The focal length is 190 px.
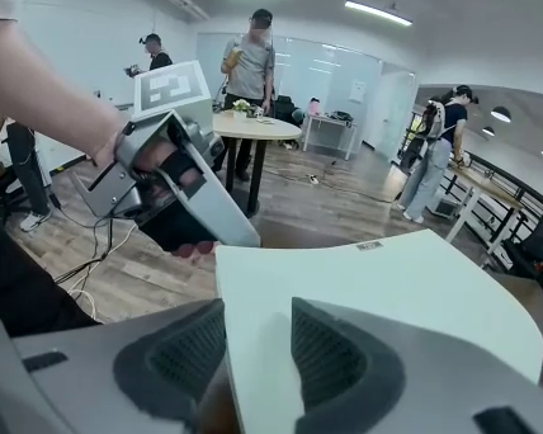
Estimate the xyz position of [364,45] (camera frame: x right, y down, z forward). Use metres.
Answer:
(2.048, -3.588, 2.987)

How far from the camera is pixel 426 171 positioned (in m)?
1.785

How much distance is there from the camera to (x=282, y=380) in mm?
95

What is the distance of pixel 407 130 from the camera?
396.7 cm

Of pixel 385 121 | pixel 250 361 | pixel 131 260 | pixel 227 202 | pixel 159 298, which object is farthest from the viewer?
pixel 385 121

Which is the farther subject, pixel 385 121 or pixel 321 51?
pixel 385 121

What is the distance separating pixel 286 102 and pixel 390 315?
14.596 feet

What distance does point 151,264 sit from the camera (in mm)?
1039

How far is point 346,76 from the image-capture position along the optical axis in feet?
11.294

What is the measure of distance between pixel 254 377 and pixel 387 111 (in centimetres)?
557.7

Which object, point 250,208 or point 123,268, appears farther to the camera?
point 250,208

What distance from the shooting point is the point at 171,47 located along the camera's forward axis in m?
2.786

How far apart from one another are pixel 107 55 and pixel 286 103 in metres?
3.435

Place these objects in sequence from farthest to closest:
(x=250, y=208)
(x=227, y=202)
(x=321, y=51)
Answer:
1. (x=321, y=51)
2. (x=250, y=208)
3. (x=227, y=202)

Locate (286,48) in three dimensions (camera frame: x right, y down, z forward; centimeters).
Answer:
(37.0, -356.8, 325.6)

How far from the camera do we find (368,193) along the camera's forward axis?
249.3 centimetres

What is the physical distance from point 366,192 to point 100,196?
279.9 centimetres

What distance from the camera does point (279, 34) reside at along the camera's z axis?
3.097 metres

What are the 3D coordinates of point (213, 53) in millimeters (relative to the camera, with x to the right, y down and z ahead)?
(-1273, -3743, 3424)

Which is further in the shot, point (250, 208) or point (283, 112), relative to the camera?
point (283, 112)

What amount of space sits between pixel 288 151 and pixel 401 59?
133.97 inches

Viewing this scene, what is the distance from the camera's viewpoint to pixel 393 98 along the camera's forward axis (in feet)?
12.417

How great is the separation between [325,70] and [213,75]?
253.5 cm
